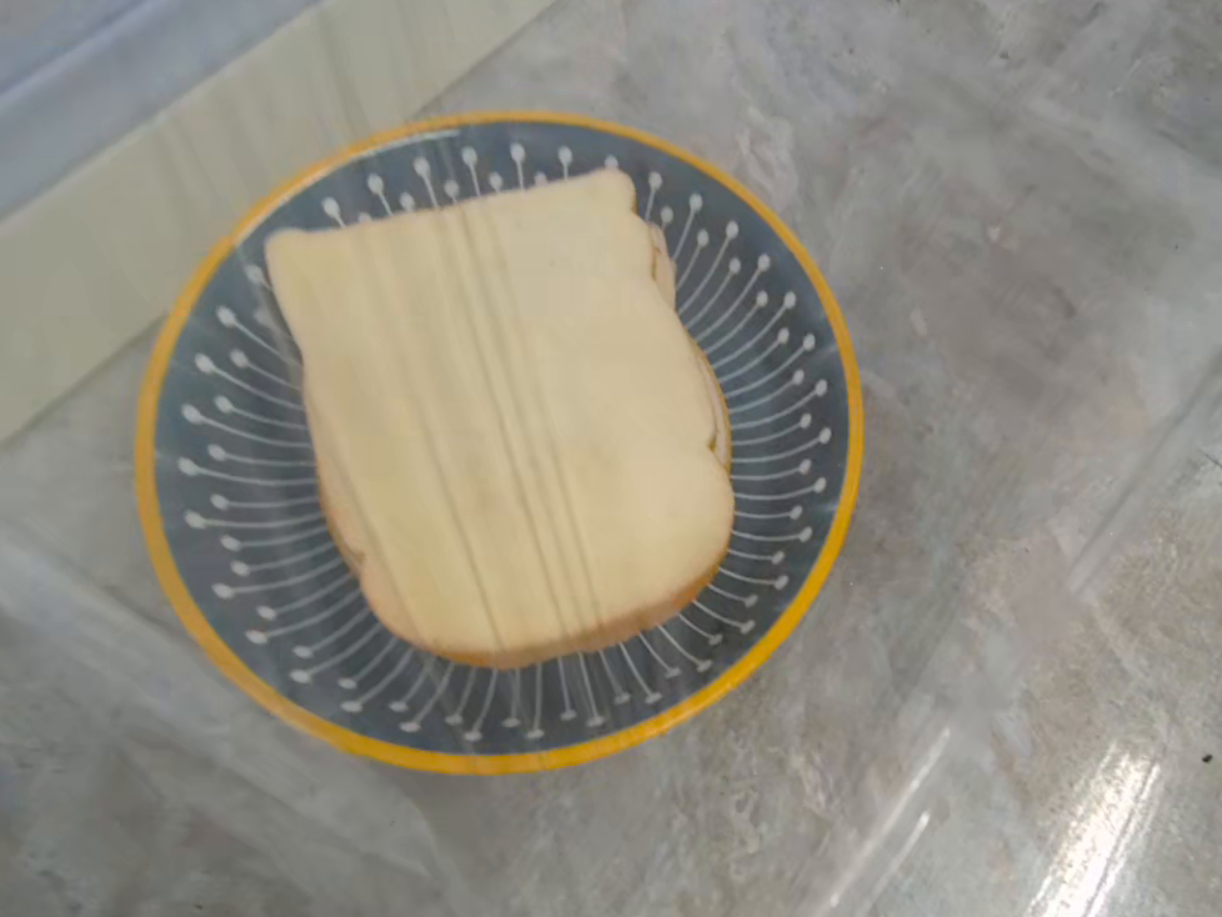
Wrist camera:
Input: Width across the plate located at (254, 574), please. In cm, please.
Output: 20.4 cm
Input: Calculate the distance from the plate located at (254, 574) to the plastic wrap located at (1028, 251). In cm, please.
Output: 28.5 cm
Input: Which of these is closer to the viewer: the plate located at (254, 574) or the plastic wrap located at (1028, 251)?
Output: The plate
